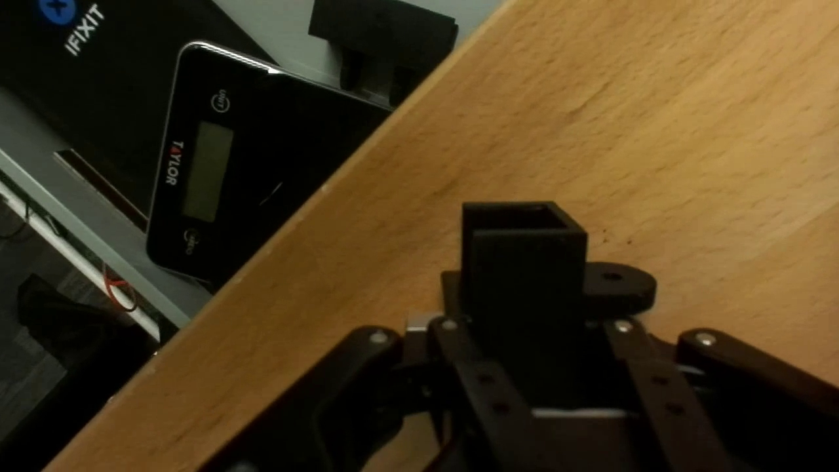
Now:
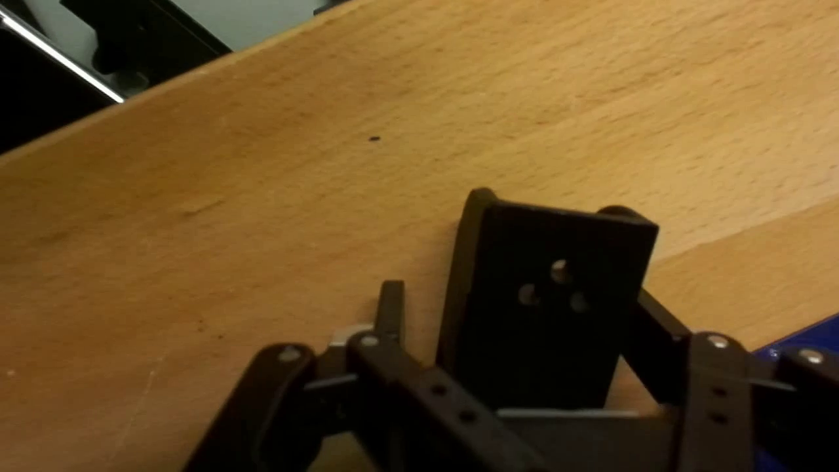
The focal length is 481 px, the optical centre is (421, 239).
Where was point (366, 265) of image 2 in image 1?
[792, 97]
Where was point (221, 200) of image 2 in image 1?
[605, 83]
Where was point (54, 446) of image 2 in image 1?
hidden
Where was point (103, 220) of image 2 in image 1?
[488, 153]
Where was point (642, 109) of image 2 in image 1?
out of view
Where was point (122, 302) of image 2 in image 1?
hidden
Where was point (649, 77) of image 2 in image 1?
out of view
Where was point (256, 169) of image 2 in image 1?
[640, 31]
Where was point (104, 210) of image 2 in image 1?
[487, 141]
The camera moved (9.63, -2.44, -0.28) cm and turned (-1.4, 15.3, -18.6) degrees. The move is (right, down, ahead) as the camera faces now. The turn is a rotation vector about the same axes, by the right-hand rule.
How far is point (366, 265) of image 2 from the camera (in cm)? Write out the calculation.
Same point in image 1: (792, 97)
Lens distortion: small
Without the rotation = (792, 97) rotated by (1.4, -15.3, 18.6) degrees = (644, 196)
Parallax in x = 644 - 366 = 278 px
Pixels from centre = 644 - 421 = 223 px
Depth = (focal length * move right - pixels from centre * move ahead) / parallax = (481 * 9.63 - 223 * (-0.28)) / 278 = (4632.03 - (-62.44)) / 278 = 4694.47 / 278 = 16.9 cm
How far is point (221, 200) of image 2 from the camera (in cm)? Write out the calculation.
Same point in image 1: (605, 83)
Lens distortion: small
Without the rotation = (605, 83) rotated by (1.4, -15.3, 18.6) degrees = (510, 125)
Parallax in x = 510 - 221 = 289 px
Pixels from centre = 510 - 421 = 89 px
Depth = (focal length * move right - pixels from centre * move ahead) / parallax = (481 * 9.63 - 89 * (-0.28)) / 289 = (4632.03 - (-24.92)) / 289 = 4656.95 / 289 = 16.1 cm
